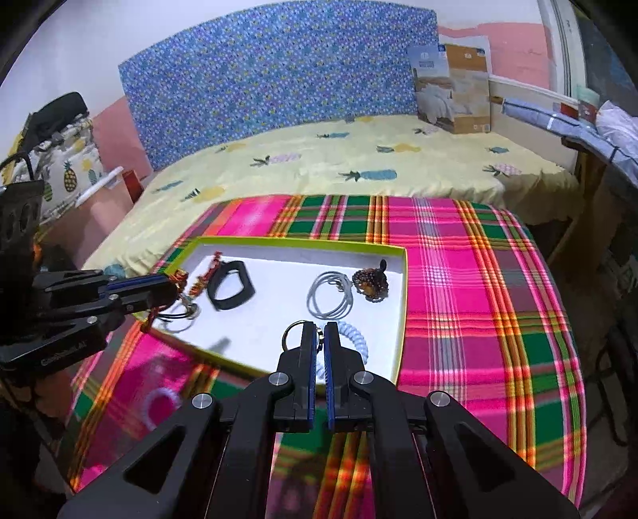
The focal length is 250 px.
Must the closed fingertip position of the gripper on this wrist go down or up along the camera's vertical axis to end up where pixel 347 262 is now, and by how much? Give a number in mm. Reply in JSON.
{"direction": "up", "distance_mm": 43}

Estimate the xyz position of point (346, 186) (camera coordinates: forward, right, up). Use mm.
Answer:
(600, 73, 207)

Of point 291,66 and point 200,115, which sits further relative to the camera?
point 200,115

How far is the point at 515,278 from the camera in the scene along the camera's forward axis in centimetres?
21.9

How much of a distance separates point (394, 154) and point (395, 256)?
0.676 meters

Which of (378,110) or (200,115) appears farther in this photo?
(378,110)

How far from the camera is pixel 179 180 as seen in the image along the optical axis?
0.947 m

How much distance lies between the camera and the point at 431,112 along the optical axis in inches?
43.75

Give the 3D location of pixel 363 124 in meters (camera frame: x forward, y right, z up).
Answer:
(1.169, 0.251, 0.788)

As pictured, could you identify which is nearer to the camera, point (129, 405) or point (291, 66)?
point (129, 405)

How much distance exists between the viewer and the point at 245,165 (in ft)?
2.927

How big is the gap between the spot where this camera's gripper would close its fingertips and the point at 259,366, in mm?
101

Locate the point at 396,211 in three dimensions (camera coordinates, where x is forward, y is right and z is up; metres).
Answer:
(0.350, 0.119, 0.085)

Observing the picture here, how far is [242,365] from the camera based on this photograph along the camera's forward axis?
171 mm

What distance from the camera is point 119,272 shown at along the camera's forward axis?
52.1 cm

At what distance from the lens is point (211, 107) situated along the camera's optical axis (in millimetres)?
1081

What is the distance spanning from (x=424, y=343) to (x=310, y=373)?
150 mm

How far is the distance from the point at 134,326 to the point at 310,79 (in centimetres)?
141.2

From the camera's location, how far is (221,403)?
0.068 metres

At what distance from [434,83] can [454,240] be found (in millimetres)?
1245

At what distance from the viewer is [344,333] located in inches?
8.22

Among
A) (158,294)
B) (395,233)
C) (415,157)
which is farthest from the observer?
(415,157)

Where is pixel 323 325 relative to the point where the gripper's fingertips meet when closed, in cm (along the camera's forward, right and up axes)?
(9.1, 0.4, -1.6)

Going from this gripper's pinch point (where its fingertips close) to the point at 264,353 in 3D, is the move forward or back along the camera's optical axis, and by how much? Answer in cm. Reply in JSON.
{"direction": "forward", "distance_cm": 7.9}

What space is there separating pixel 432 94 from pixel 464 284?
134.0cm

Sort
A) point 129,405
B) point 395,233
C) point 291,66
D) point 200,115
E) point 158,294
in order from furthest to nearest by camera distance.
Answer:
point 200,115
point 291,66
point 395,233
point 129,405
point 158,294

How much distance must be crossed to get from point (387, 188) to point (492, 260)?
377 millimetres
